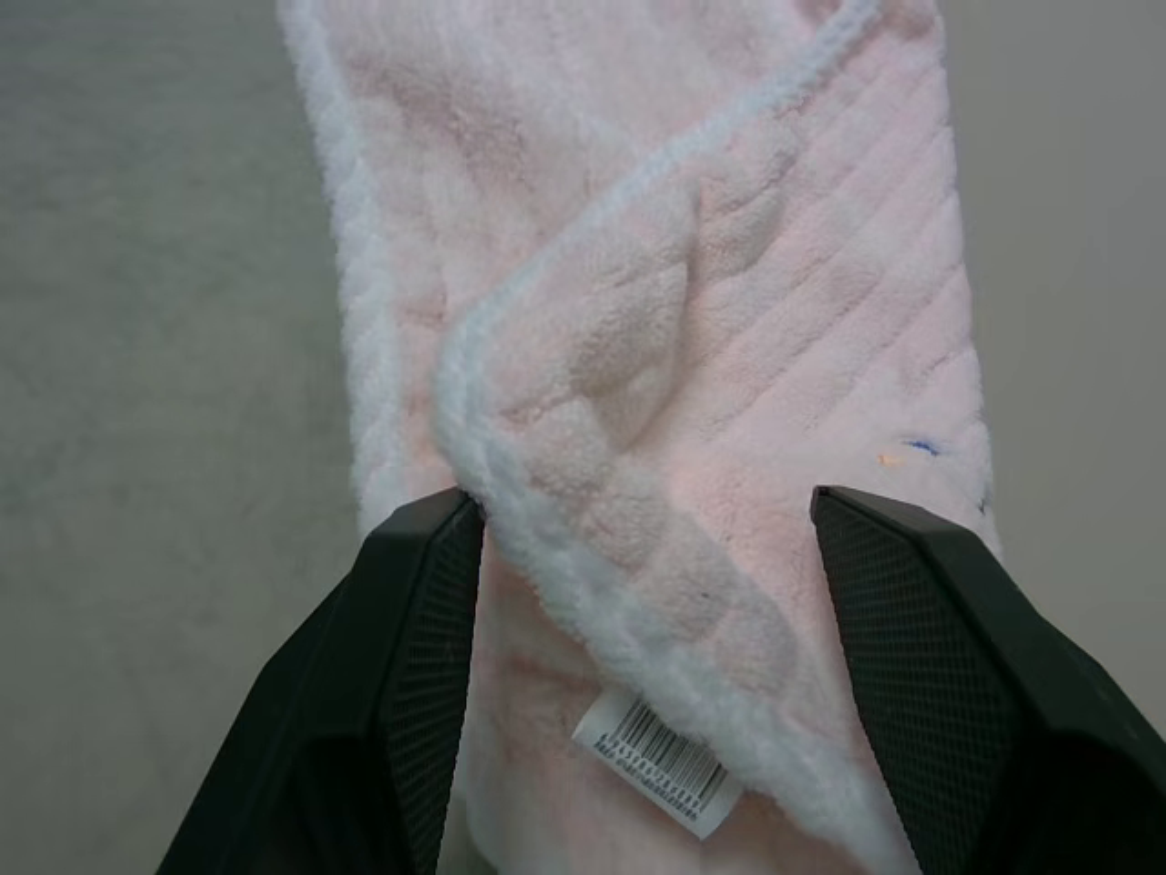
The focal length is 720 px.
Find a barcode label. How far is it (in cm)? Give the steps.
Position in the image: (654, 755)
Opposite edges: (591, 705), (728, 813)
Apparent size = √((728 − 591)² + (813 − 705)²) = 174 px
Real size ≈ 2.2 cm
Depth = focal length × real size / apparent size = 720 × 2.2 / 174 = 9.1 cm
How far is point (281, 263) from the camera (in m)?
0.134
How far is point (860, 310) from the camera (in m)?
0.148
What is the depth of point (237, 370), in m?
0.127
